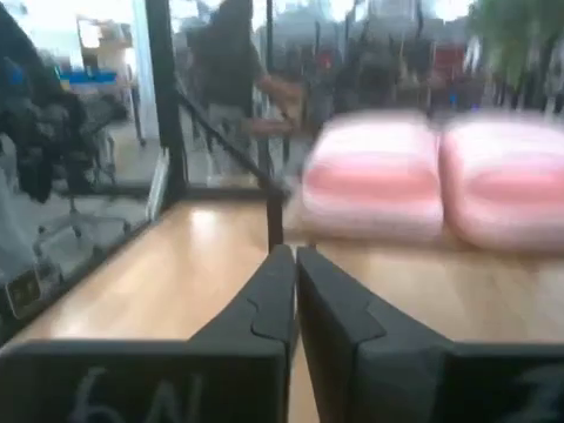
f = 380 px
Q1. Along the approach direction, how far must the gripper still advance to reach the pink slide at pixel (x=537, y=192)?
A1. It's 0.135 m.

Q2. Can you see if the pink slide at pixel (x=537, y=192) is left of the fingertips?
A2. no

